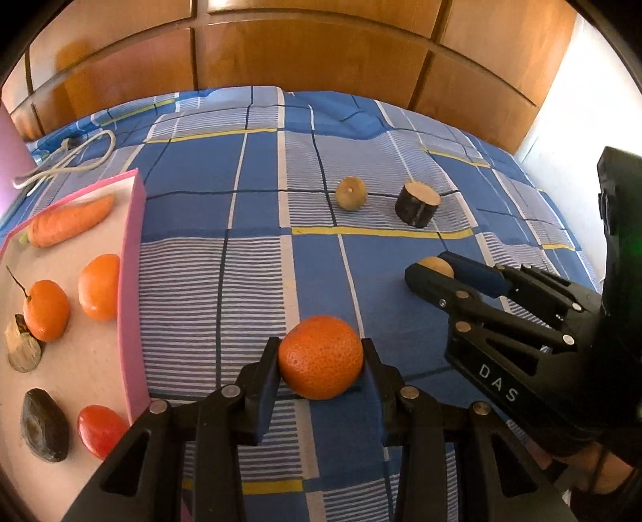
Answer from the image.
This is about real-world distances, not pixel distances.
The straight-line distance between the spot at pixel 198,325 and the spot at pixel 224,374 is 3.2 cm.
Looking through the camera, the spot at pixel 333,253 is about 16.6 cm away.
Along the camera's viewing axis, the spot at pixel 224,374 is 11.2 cm out.
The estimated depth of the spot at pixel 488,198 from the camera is 25.5 cm.
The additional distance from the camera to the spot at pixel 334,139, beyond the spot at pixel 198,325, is 12.9 cm.
